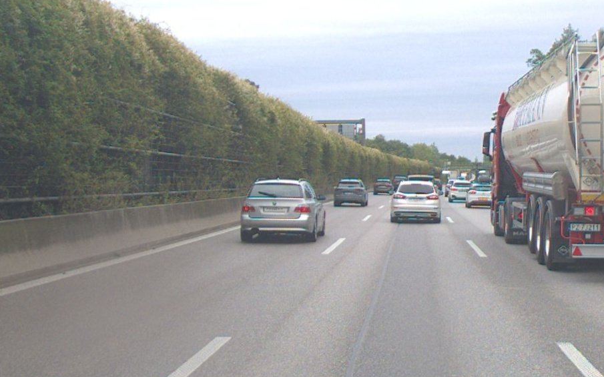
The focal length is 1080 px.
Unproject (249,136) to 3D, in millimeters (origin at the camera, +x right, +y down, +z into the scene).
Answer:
(-2033, -1953, 42965)

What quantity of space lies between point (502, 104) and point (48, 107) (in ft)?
43.4

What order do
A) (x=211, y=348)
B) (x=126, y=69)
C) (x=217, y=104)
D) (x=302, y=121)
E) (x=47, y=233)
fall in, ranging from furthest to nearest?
1. (x=302, y=121)
2. (x=217, y=104)
3. (x=126, y=69)
4. (x=47, y=233)
5. (x=211, y=348)

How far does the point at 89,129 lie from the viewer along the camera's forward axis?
2054 cm

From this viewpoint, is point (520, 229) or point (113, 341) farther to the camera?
point (520, 229)

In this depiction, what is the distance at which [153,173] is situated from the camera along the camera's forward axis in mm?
29146

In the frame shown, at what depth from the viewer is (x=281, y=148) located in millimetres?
50250

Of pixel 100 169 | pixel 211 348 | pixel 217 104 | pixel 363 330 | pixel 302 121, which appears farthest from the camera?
pixel 302 121

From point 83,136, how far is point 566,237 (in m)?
9.70

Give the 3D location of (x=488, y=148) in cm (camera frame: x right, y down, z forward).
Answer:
(531, -110, 3046)

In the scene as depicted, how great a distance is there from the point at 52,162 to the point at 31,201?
74 centimetres

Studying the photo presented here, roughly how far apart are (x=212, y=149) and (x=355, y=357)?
2653 centimetres

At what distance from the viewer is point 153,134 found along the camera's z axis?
27.6 meters

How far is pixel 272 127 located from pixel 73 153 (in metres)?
27.6

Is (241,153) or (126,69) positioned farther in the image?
(241,153)

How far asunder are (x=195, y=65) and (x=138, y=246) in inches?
405

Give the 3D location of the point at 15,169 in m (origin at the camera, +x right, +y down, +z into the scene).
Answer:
(-4.65, -0.31, 18.40)

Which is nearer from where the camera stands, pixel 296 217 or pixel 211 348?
pixel 211 348

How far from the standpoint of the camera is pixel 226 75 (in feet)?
130

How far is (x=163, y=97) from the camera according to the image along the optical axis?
29273 mm

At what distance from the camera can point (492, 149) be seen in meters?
30.5

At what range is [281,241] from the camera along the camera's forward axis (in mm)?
26101

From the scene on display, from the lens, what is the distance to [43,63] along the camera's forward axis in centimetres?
1821
